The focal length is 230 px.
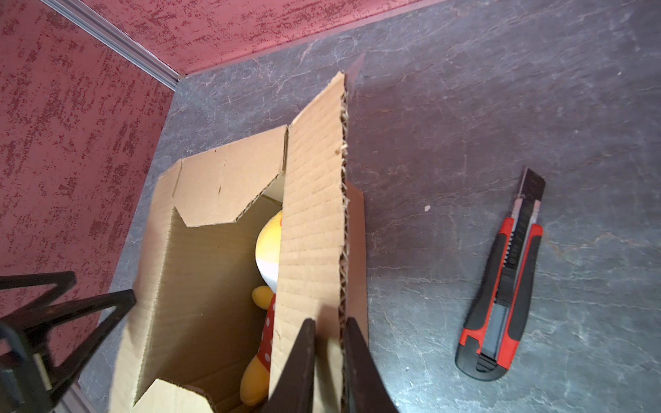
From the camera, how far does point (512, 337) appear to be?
0.198 metres

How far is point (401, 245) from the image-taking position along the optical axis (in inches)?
10.67

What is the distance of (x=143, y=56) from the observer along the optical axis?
0.599 m

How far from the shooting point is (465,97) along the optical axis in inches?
10.97

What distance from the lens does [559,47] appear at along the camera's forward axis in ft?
0.811

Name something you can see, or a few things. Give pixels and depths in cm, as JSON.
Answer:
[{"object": "red-and-black utility knife", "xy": [504, 286], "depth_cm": 20.8}]

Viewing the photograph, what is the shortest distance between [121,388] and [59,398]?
0.123ft

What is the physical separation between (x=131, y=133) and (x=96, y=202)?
0.596ft

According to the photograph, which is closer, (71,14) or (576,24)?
(576,24)

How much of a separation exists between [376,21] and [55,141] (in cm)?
68.3

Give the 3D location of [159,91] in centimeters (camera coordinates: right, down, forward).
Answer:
(-47.4, -29.0, 66.2)

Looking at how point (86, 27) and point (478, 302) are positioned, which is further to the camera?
point (86, 27)

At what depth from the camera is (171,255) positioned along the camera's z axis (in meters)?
0.204

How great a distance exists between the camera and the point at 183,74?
0.668 metres

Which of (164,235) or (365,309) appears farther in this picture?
(365,309)

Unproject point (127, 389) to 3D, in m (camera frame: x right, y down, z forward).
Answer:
(-0.159, 0.142, 0.185)

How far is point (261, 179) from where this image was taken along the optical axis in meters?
0.162

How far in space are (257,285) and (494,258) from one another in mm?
249
